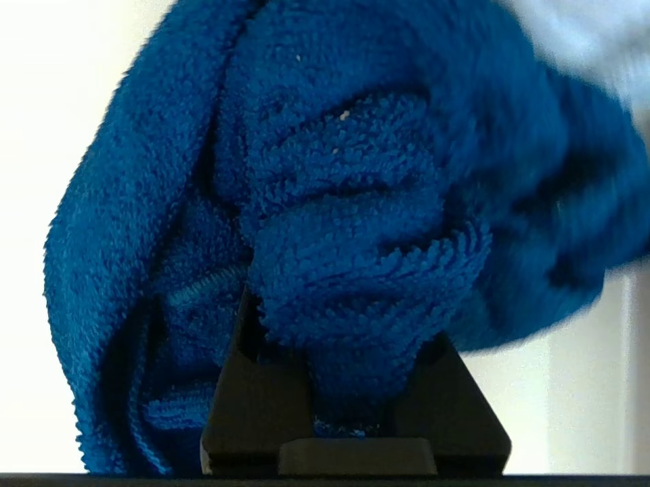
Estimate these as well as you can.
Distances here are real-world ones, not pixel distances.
- Between the point at (3,171) and the point at (43,195), how far is it?
- Around 0.015 meters, point to point.
- What's the range from the camera to the point at (58,172)?
- That's 0.137 meters.
- Estimate the camera's range to the point at (9,119).
- 0.133 meters, roughly.
